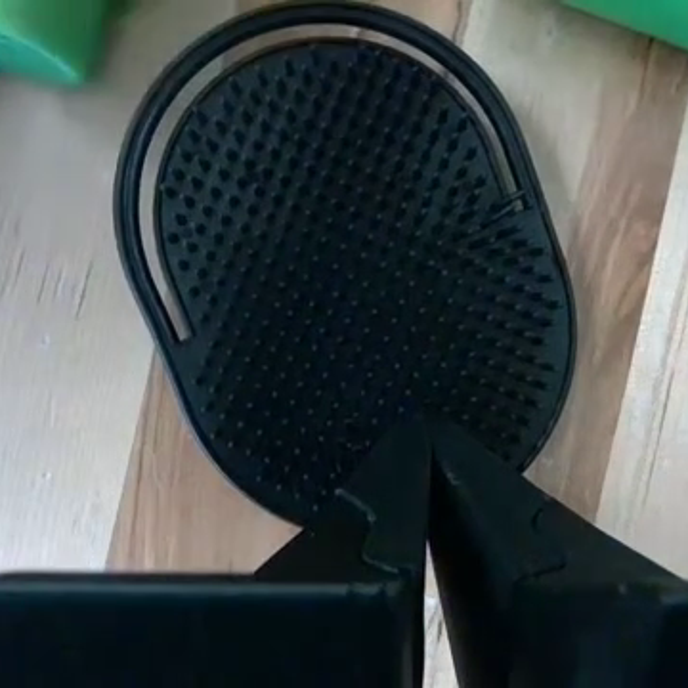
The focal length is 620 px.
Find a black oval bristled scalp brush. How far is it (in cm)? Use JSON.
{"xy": [358, 255], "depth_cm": 11.5}
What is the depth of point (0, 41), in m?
0.11
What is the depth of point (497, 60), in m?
0.12
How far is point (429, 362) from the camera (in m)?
0.12
